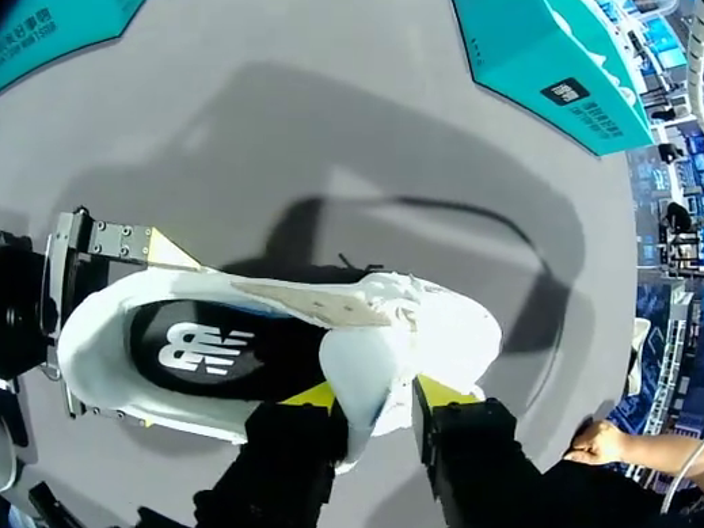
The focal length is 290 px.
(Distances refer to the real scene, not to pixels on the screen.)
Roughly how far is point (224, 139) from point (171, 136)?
47 mm

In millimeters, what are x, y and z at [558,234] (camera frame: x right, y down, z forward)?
(277, -43, 316)

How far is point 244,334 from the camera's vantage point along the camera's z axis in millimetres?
163

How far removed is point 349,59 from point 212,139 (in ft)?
0.48

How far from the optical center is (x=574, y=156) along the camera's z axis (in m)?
0.35

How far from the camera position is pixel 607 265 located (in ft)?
1.24

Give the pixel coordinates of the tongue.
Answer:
[368, 369]

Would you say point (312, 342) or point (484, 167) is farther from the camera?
point (484, 167)

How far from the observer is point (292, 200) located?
8.30 inches

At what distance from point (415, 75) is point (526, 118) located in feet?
0.59

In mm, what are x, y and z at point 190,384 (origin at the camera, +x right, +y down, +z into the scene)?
(-99, 71, 143)

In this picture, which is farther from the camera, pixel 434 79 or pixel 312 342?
pixel 434 79

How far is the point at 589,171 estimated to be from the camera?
1.192ft

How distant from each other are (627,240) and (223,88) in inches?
30.54

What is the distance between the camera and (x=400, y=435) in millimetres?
235

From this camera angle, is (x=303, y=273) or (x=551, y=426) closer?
(x=303, y=273)

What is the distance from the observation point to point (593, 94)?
22.0 cm

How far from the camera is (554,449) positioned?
330 mm
